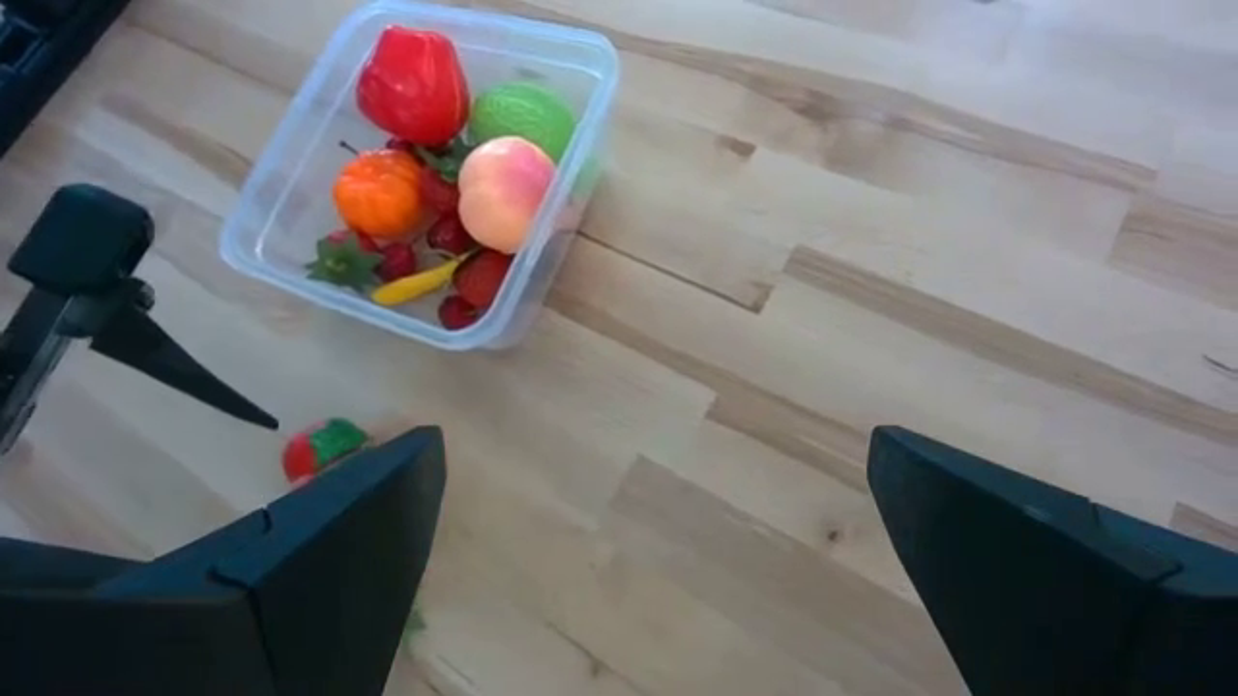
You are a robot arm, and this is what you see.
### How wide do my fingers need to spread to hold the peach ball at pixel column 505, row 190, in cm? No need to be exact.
Maybe 4 centimeters.

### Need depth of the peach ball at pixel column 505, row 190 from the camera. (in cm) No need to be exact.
29 centimeters from the camera.

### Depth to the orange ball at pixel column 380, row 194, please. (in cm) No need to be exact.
33 centimeters from the camera.

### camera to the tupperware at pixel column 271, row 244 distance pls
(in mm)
About 332 millimeters.

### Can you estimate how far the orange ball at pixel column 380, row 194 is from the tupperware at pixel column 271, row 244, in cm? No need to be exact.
Just about 6 centimeters.

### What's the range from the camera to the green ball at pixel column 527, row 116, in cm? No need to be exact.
Roughly 32 centimeters.

